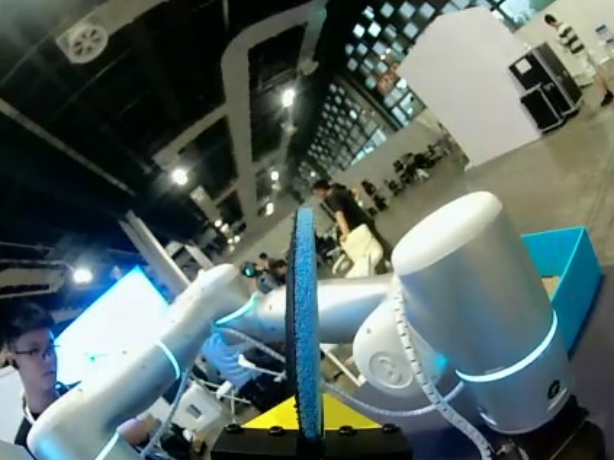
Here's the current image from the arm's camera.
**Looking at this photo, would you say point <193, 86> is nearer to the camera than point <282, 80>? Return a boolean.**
true

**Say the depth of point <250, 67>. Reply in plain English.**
That's 5.66 meters.

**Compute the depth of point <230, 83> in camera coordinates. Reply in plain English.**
Its depth is about 5.67 meters.

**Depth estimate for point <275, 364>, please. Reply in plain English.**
Its depth is about 2.57 meters.

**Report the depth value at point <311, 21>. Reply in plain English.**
Roughly 5.33 meters from the viewpoint.

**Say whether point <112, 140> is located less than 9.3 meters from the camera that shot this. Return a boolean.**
true

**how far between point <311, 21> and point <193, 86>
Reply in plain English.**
roughly 2.72 meters

